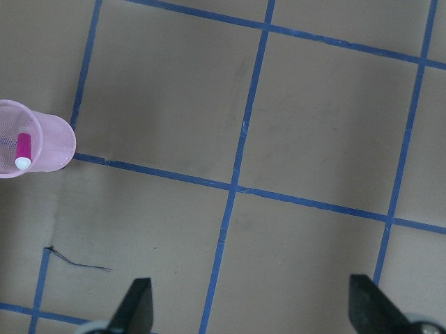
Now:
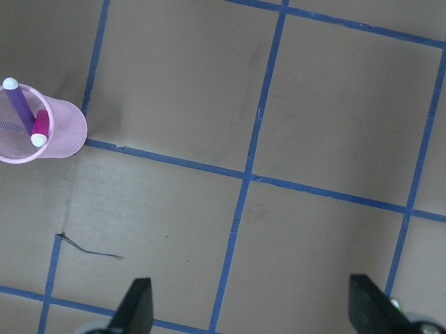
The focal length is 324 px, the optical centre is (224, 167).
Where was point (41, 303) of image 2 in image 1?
[29, 316]
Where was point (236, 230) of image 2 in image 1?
[223, 241]
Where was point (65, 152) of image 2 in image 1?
[54, 165]
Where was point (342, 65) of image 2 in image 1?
[323, 80]
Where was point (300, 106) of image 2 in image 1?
[283, 119]
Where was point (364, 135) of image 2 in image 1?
[346, 146]
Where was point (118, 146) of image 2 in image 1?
[106, 159]
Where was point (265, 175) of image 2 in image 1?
[250, 186]
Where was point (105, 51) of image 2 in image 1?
[93, 67]
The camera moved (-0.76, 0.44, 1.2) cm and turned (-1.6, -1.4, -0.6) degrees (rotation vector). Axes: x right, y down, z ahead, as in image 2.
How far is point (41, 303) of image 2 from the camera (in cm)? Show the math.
Match in image 1: (29, 316)
Lens distortion: small
With the camera's turn undone = (29, 316) rotated by (1.6, 1.4, 0.6) degrees = (40, 301)
Shift in y = 301 − 303 = -2 px, too small to triangulate
Depth ≈ 47.4 cm
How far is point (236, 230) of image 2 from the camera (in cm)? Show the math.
Match in image 1: (223, 241)
Lens distortion: small
With the camera's turn undone = (223, 241) rotated by (1.6, 1.4, 0.6) degrees = (230, 232)
Shift in x = 230 − 236 = -6 px, too small to triangulate
Depth ≈ 46.7 cm
